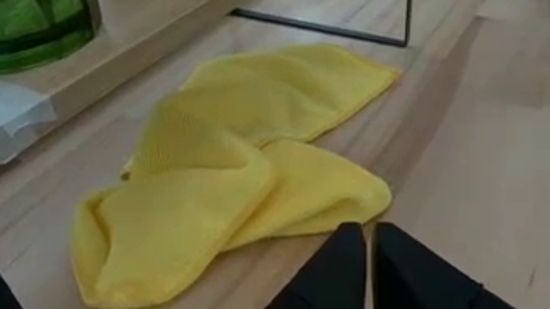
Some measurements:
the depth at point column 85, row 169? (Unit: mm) 392mm
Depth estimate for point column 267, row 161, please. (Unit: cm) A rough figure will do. 30cm
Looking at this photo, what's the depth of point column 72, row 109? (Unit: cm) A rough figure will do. 19cm
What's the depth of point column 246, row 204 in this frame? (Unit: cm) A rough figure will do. 29cm
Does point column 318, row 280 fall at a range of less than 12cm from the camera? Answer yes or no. yes
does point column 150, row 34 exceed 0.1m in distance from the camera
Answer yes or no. yes
